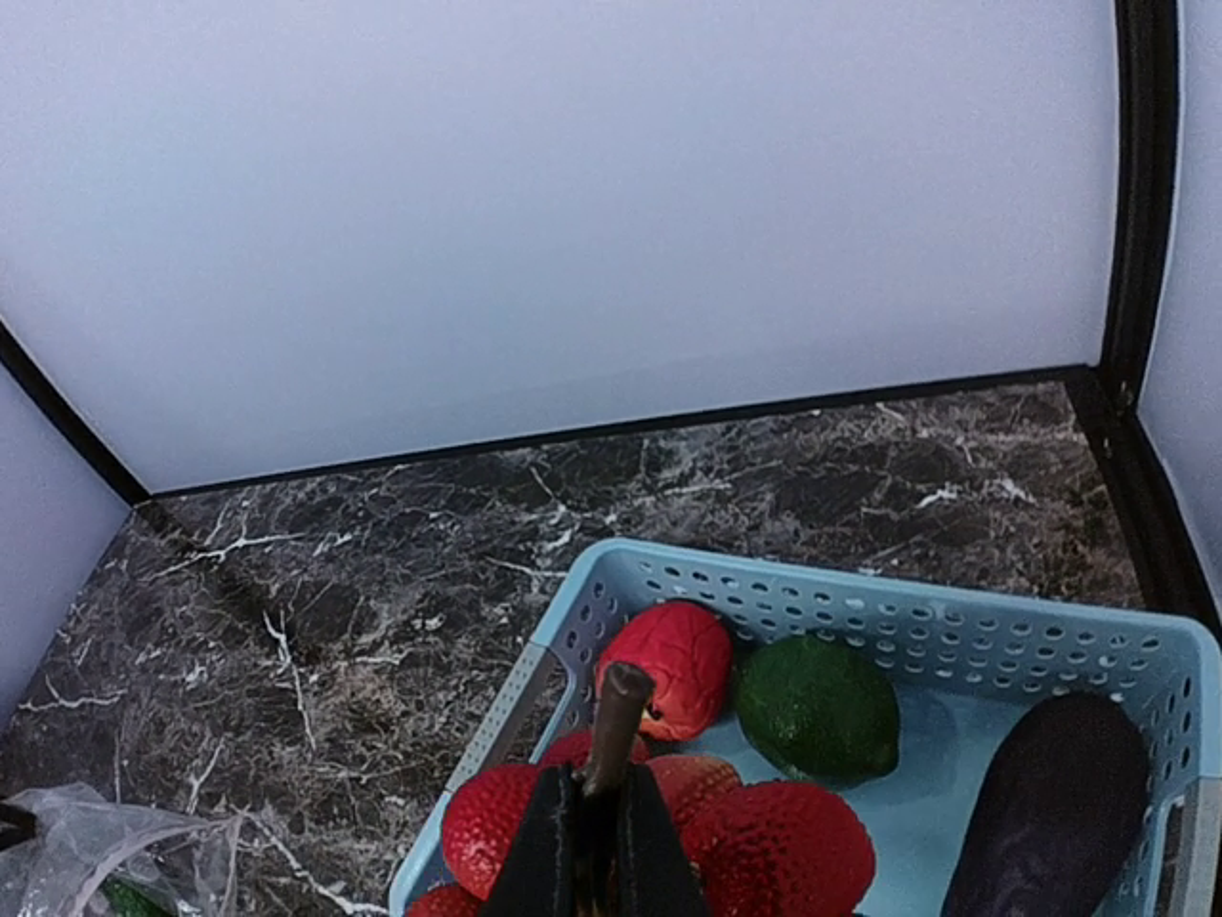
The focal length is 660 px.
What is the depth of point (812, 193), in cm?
37.6
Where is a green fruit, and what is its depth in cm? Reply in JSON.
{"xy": [816, 705], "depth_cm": 24.6}
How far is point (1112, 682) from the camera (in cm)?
21.1
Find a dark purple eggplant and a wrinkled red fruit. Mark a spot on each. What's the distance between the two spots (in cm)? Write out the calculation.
Dark purple eggplant: pixel (1054, 830), depth: about 16.7 cm
Wrinkled red fruit: pixel (676, 640), depth: about 29.0 cm
Gap in the image plane: about 13.6 cm
Depth gap = 29.0 - 16.7 = 12.3 cm
Total distance = sqrt(gap in the image plane^2 + depth gap^2) = sqrt(13.6^2 + 12.3^2) = 18.3 cm
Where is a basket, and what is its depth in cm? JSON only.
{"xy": [969, 660], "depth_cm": 25.1}
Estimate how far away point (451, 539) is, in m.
0.494
